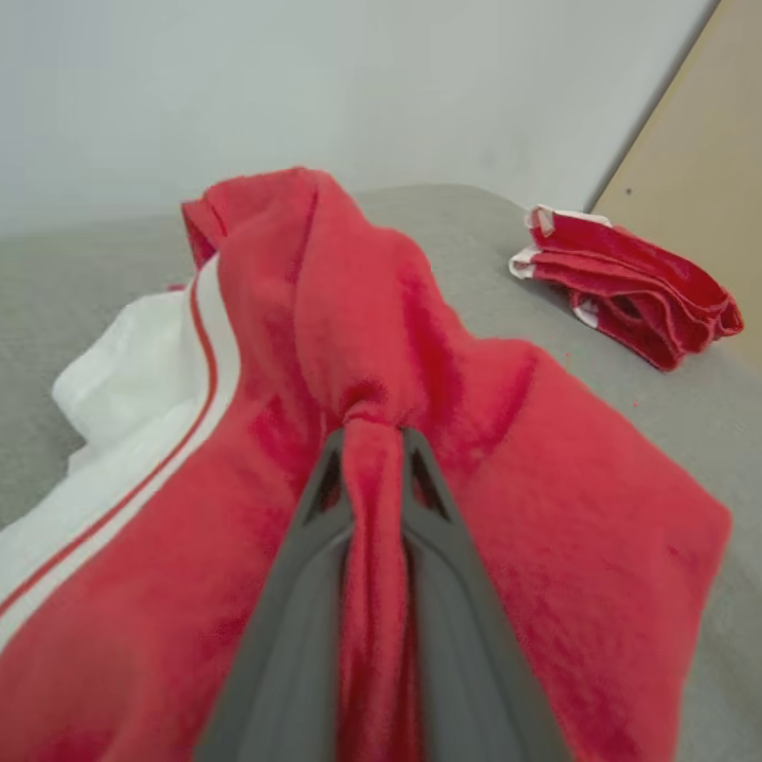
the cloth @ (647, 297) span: 6.0 inches.
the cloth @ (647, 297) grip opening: 2.7 inches.
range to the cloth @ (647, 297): 13.8 inches.
